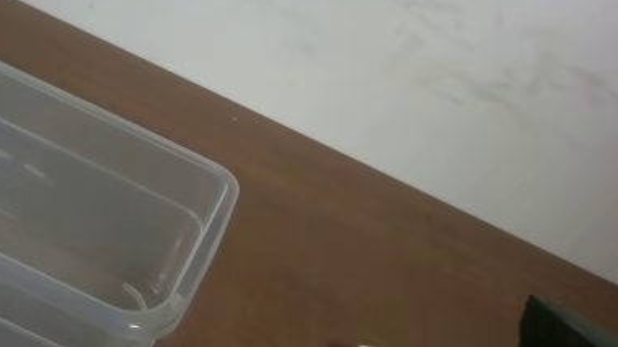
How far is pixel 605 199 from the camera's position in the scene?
0.662m

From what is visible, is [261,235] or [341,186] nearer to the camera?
[261,235]

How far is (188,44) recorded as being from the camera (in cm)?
61.5

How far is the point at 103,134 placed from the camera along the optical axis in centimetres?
28.4

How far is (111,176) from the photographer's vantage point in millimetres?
296

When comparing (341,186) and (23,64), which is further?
(341,186)

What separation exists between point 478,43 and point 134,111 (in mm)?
368

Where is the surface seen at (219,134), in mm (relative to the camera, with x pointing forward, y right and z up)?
(551, -95, 41)

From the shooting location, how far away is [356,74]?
611 millimetres

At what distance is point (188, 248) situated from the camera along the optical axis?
0.971 ft

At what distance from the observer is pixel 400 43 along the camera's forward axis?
1.944 ft

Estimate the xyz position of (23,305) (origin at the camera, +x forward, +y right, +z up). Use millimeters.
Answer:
(185, -106, -50)

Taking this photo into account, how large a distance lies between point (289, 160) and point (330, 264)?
0.515ft

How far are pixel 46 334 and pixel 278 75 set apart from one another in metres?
0.467

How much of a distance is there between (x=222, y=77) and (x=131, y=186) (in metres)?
0.353

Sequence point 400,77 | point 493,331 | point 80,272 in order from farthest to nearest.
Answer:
point 400,77
point 493,331
point 80,272

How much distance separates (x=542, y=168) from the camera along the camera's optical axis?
64.9 cm

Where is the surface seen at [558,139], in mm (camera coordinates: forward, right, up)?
(632, 271, 39)

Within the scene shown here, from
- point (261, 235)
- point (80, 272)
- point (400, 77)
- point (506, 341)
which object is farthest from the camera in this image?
point (400, 77)

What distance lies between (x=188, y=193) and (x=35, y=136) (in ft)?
0.323

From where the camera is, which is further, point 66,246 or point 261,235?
point 261,235

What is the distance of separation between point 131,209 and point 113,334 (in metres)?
0.132

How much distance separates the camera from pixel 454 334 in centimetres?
44.9
